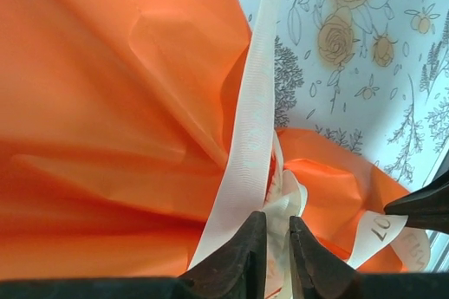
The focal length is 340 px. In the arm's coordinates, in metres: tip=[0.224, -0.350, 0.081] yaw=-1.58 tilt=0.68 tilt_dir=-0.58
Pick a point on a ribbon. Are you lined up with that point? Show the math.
Ribbon: at (247, 135)
Where the gripper would land, going straight down: (275, 220)
Offset right in the picture ≈ -0.010 m
Offset up in the picture ≈ 0.037 m
Picture right, in the arm's axes = (cos(yaw), sin(yaw)) = (cos(-1.58), sin(-1.58)) = (-0.009, -1.000)
Picture up, in the arm's axes = (-sin(yaw), cos(yaw)) = (1.000, -0.009)
Move = offset right × picture right + offset up × picture up = -0.010 × (-0.009, -1.000) + 0.037 × (1.000, -0.009) = (0.037, 0.010) m
Target = tip + move = (0.224, -0.350) + (0.037, 0.010) = (0.261, -0.340) m
Distance to move = √(0.037² + 0.010²) = 0.038 m
Lined up (within 0.02 m)? 0.038 ≥ 0.02, so no
